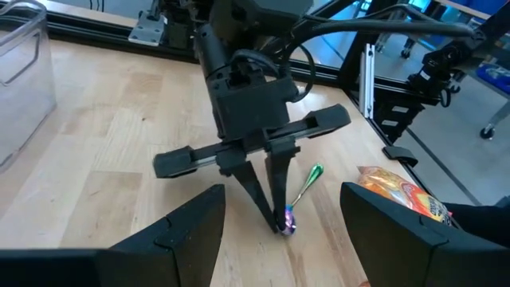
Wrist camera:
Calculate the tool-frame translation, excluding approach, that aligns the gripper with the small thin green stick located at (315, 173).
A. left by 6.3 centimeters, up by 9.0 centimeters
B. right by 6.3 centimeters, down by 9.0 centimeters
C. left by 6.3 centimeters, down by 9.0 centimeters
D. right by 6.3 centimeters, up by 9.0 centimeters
B
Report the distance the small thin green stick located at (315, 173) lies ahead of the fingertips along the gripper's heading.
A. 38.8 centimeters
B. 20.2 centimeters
B
